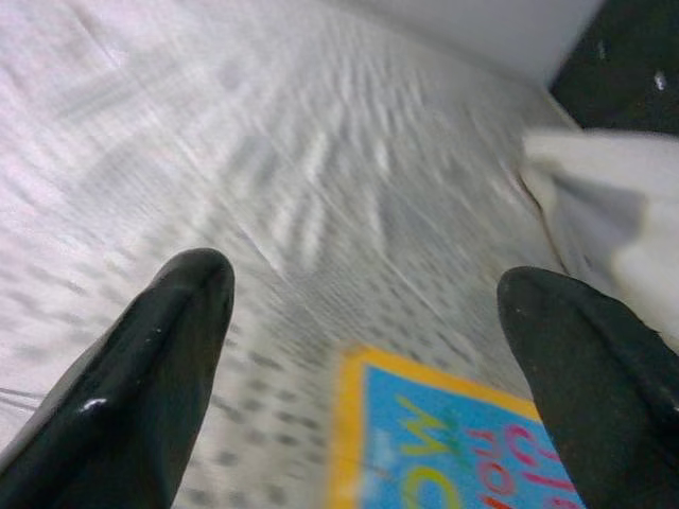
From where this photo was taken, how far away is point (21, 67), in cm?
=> It's about 38.5 cm away.
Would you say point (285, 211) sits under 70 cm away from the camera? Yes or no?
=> Yes
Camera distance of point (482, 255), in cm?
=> Its depth is about 41.4 cm.
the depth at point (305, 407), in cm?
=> About 23.1 cm from the camera.
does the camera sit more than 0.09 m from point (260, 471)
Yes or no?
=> Yes
